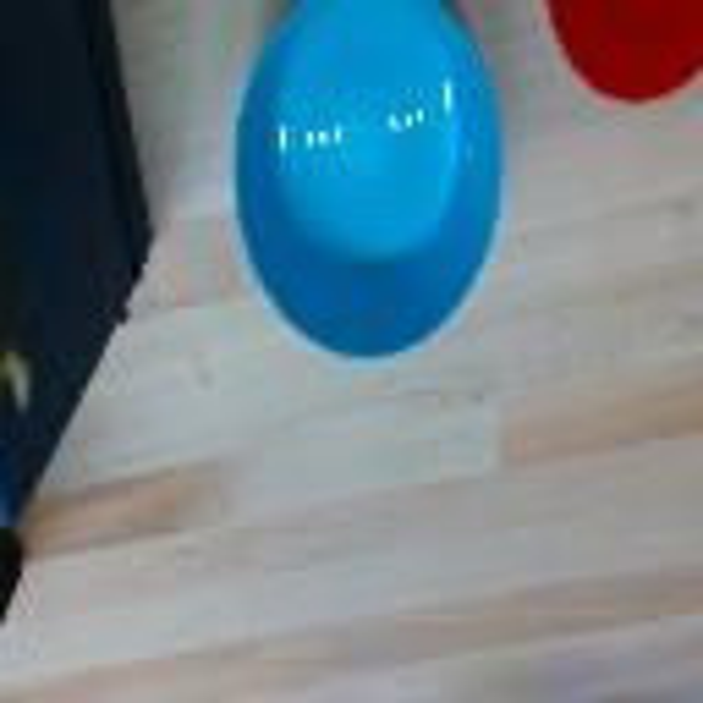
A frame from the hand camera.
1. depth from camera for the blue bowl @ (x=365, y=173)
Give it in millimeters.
334 mm
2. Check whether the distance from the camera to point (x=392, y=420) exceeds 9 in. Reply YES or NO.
YES
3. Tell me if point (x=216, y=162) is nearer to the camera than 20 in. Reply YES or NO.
YES
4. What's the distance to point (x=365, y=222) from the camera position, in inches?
13.5 in
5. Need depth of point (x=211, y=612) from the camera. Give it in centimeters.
44.4 cm
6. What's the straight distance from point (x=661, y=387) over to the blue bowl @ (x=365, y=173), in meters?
0.196 m
